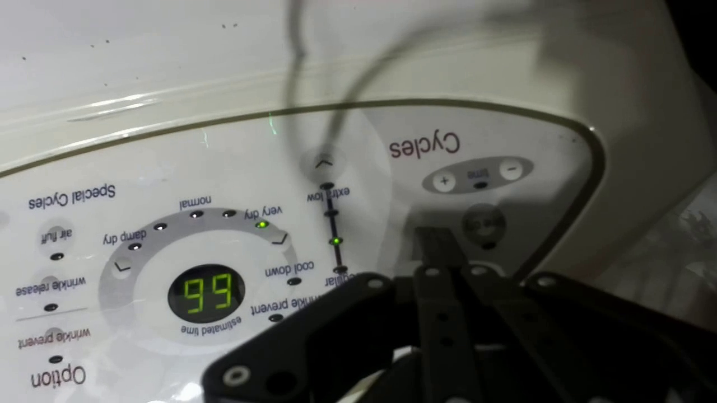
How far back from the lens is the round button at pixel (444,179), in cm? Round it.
Roughly 19 cm from the viewpoint.
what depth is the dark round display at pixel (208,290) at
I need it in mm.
The dark round display at pixel (208,290) sits about 181 mm away.
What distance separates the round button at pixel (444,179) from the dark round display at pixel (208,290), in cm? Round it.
Just about 12 cm.
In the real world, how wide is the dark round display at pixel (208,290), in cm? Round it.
I'd put it at 3 cm.
